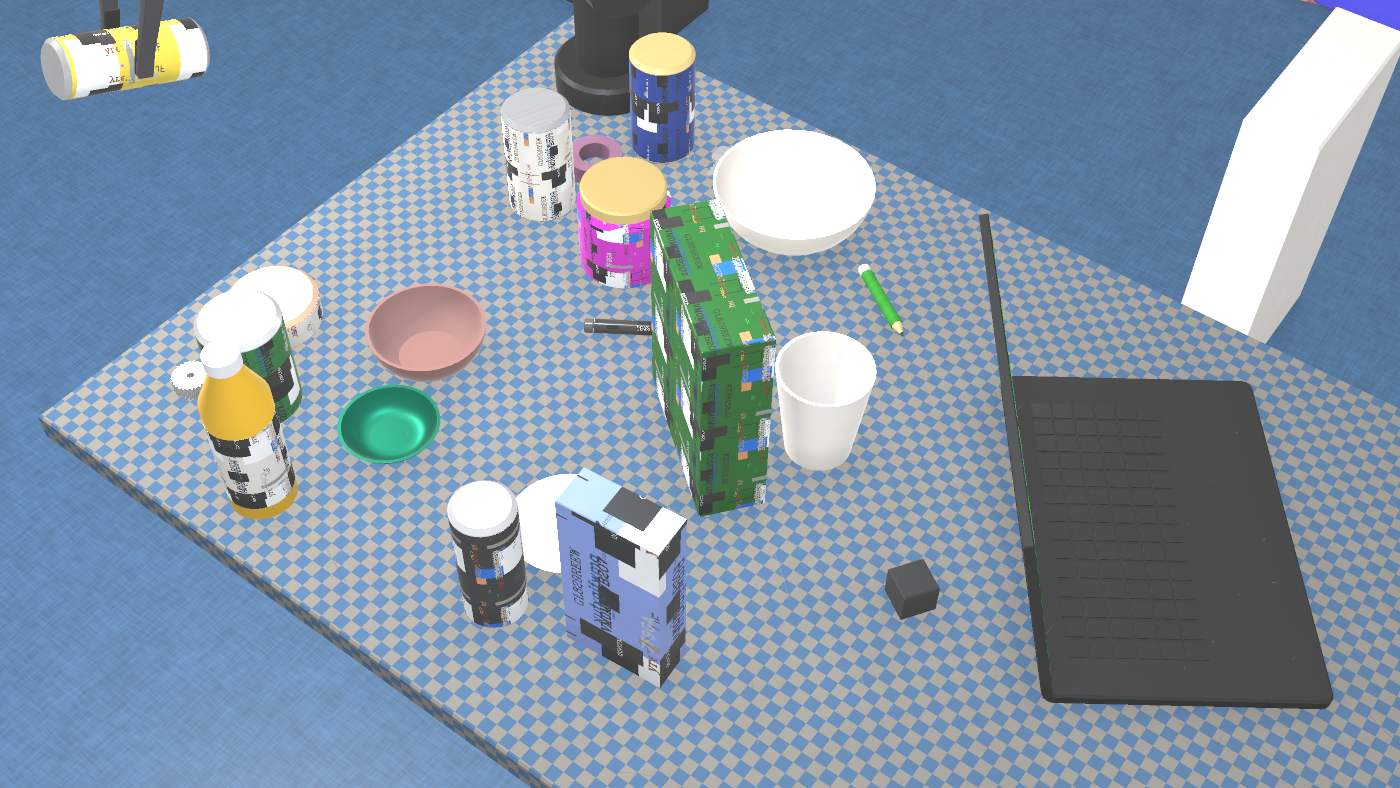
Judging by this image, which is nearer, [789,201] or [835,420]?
[835,420]

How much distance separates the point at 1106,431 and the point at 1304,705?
292 mm

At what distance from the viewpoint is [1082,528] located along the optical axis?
137.5 centimetres

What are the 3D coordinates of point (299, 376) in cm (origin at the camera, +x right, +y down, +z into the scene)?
(-36.5, -1.6, 149.2)

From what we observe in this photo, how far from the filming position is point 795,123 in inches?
68.17

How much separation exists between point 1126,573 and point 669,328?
1.401ft

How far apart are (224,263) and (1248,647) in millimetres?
2106

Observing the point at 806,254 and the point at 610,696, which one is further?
the point at 806,254

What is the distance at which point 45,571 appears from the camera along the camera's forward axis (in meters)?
2.480

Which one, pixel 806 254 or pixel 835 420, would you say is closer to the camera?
pixel 835 420

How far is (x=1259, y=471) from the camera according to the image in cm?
141.8

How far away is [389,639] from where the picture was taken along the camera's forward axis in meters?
1.311

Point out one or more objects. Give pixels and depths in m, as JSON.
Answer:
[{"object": "bottle", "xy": [245, 434], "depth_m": 1.304}, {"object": "block", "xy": [912, 589], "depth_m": 1.310}]

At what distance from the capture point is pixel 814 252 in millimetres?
1568

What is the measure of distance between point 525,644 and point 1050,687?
0.414 m

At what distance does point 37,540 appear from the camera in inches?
99.09

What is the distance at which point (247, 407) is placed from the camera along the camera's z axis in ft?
4.237

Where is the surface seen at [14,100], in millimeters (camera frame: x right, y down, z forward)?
(-1341, -574, 3199)
